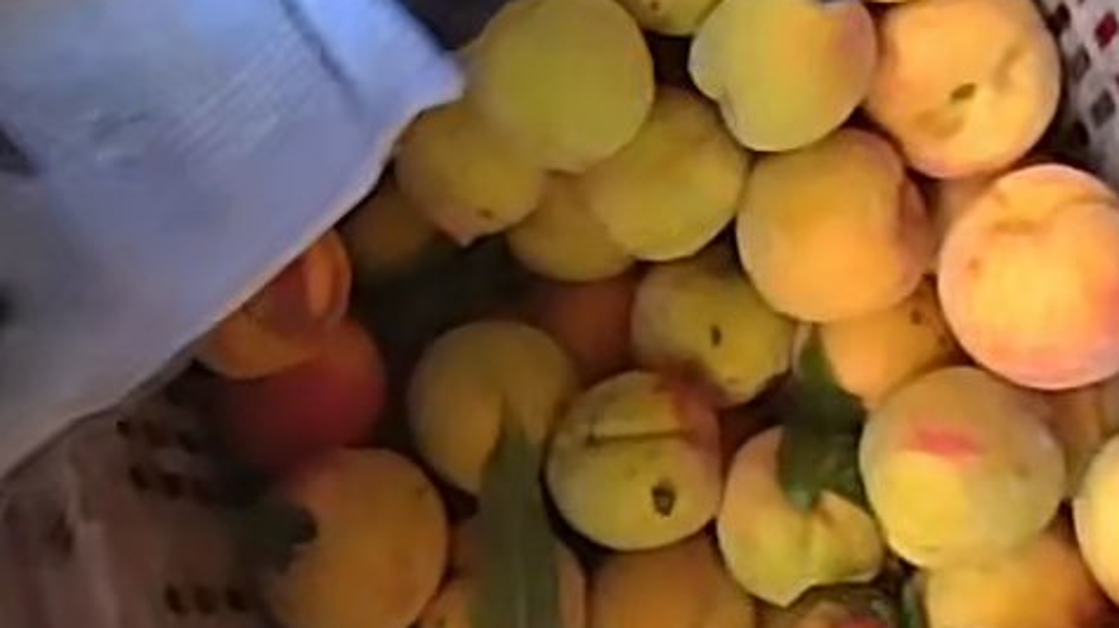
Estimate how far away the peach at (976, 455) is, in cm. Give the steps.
Edges: (859, 466), (1066, 466)
Physical size ~ 6.9 cm
Apparent size = 1066 - 859 = 207 px
Focal length ~ 1570 px
Distance from the camera = focal length * physical size / apparent size = 1570 * 6.9 / 207 = 52.3 cm
